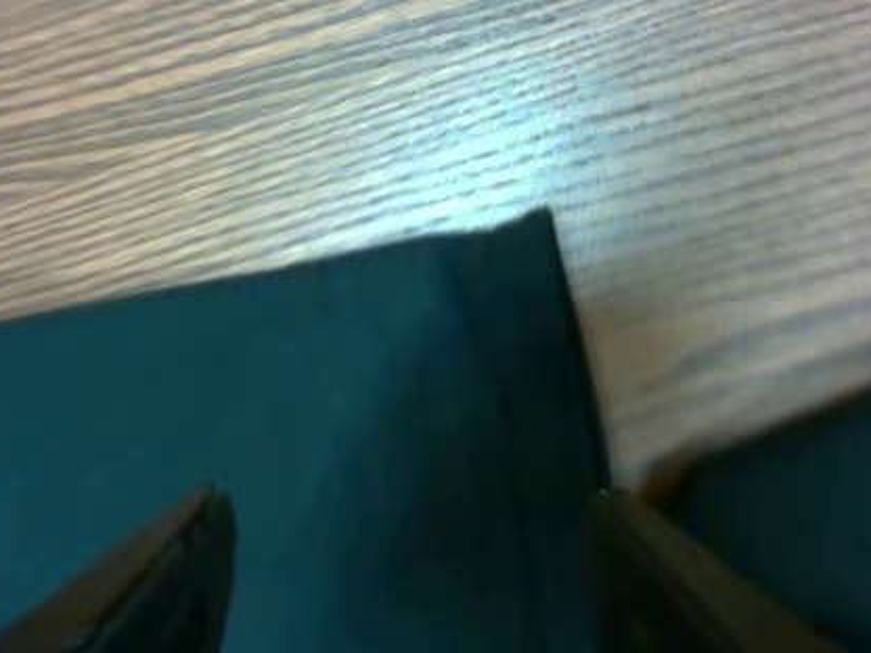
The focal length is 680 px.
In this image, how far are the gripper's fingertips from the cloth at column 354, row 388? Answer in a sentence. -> The gap from the gripper tips to the cloth at column 354, row 388 is around 72 millimeters.
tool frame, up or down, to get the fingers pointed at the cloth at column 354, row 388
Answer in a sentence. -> In the gripper's frame, the vertical direction toward the cloth at column 354, row 388 is down.
